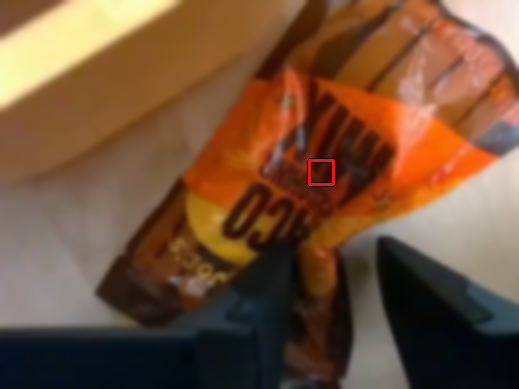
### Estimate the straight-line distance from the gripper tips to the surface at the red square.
Approximately 3.0cm

